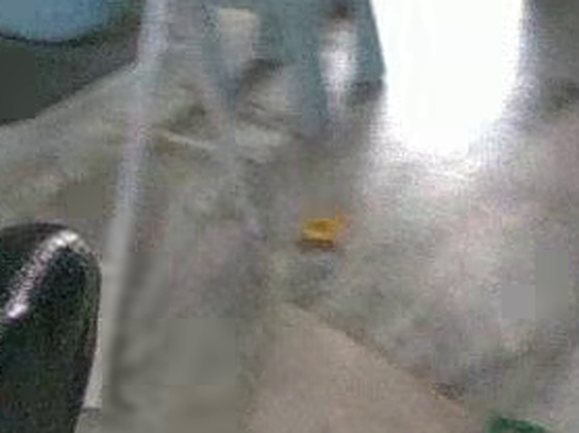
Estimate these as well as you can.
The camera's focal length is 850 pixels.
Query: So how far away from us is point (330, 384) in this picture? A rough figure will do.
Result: About 43 inches from the camera.
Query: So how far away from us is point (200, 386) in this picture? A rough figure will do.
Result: About 44 inches from the camera.
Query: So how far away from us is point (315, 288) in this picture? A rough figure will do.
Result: About 49 inches from the camera.
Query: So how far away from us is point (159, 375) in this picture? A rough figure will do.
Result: About 45 inches from the camera.
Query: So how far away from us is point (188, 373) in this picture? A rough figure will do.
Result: About 44 inches from the camera.
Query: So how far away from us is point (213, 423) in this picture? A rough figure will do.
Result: About 42 inches from the camera.
